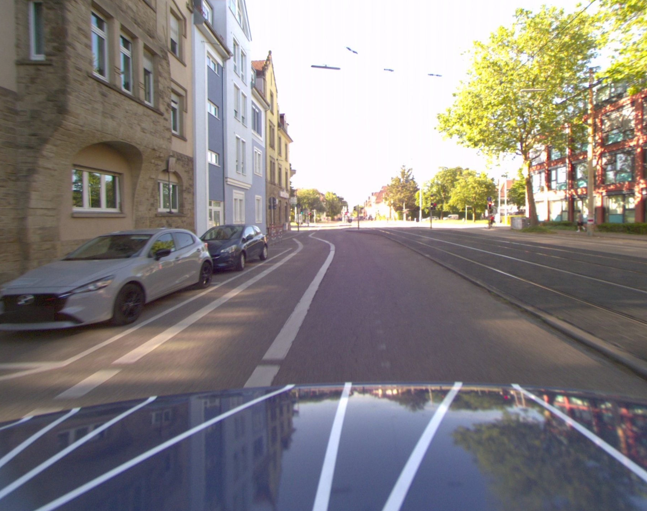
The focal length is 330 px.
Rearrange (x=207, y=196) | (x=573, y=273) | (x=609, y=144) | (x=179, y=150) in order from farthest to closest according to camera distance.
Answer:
(x=609, y=144), (x=207, y=196), (x=179, y=150), (x=573, y=273)

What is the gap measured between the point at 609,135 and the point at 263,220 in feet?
96.2

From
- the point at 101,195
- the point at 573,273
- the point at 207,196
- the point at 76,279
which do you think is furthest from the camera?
the point at 207,196

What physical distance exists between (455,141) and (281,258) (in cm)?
2649

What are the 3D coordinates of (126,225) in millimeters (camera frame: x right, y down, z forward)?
(-6687, -1065, 11626)

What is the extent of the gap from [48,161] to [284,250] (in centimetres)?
1100

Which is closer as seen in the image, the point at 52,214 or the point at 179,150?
the point at 52,214

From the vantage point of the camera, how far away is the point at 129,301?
5546 mm

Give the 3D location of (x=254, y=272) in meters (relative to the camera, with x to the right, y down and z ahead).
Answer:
(-2.18, 0.51, 10.88)

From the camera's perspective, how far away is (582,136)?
2298cm

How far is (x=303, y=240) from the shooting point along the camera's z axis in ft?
80.7

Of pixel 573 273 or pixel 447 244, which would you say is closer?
pixel 573 273

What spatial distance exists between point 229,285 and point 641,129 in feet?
96.4

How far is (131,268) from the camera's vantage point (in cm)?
576

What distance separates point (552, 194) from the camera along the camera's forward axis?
31.6 meters

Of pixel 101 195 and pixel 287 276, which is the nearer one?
pixel 287 276

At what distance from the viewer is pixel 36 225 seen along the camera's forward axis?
8.52 m

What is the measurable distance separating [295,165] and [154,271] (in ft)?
123

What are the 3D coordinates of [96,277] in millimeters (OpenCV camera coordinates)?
(-3422, 305, 5312)

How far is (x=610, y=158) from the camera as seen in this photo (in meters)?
23.8

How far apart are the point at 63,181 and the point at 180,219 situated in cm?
642

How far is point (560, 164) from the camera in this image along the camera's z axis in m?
30.1

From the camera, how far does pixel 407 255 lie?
12.8 meters
